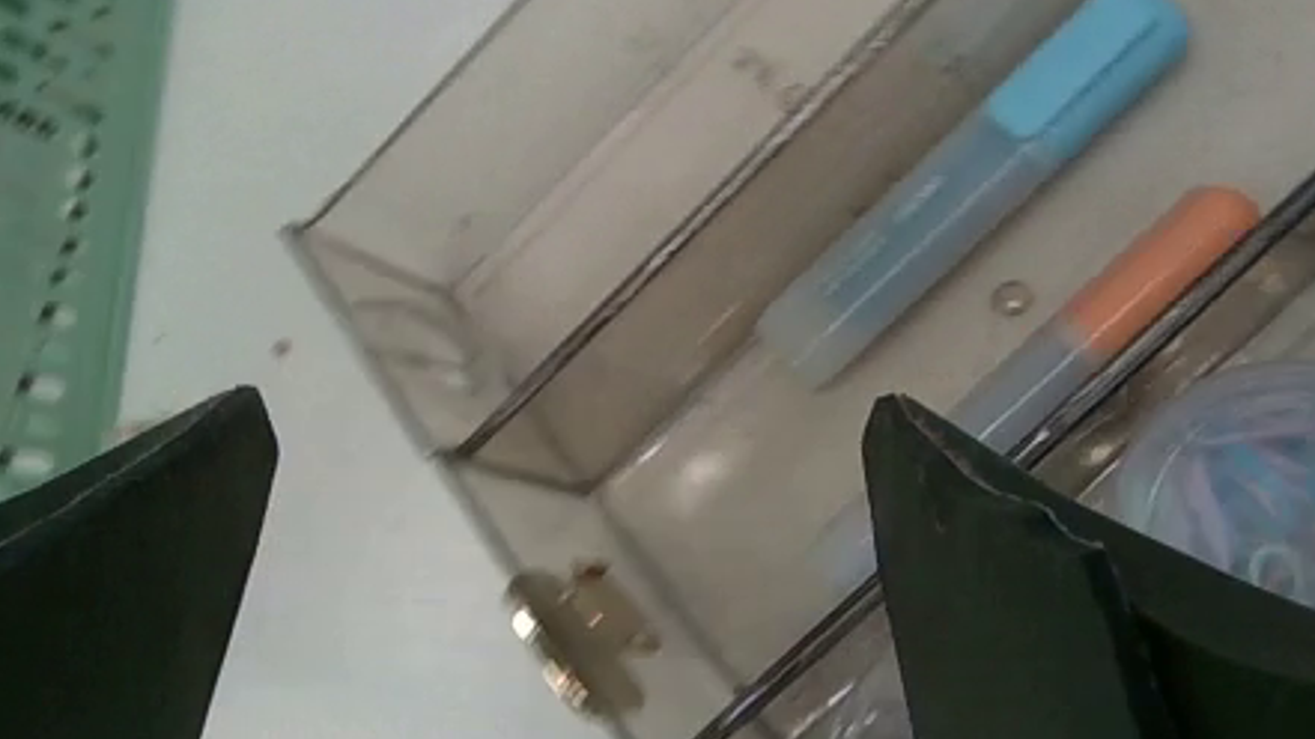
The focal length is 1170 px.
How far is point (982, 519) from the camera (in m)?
0.106
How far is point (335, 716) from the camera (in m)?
0.323
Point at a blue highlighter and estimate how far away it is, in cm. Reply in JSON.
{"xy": [1128, 31], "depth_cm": 25.5}
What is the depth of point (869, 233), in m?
0.279
